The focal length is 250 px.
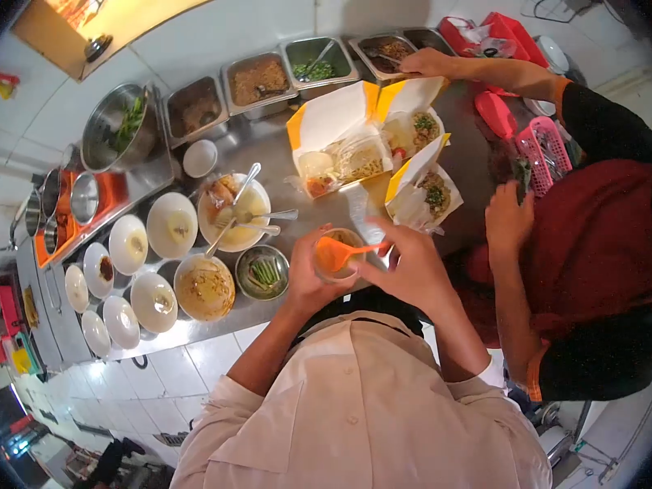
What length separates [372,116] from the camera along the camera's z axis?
486mm

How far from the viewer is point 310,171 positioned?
21.26 inches

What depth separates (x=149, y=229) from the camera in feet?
1.80

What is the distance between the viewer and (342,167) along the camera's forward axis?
55.5 cm

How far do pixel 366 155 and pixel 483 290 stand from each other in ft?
1.51

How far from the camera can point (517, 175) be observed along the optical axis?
20.88 inches

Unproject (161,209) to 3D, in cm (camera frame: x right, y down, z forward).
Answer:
(-42.7, -9.1, 54.8)

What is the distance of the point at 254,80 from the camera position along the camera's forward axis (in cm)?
52.3

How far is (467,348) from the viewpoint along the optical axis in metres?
0.29

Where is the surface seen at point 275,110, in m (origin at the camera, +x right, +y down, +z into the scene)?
(-0.128, -0.344, 0.569)

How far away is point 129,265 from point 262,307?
40.7 centimetres

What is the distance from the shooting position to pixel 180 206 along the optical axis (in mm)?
551

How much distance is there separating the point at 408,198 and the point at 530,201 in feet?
0.91

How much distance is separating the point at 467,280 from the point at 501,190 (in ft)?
0.93

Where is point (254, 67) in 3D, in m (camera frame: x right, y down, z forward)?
(-0.184, -0.456, 0.510)

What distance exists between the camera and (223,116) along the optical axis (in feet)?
1.55
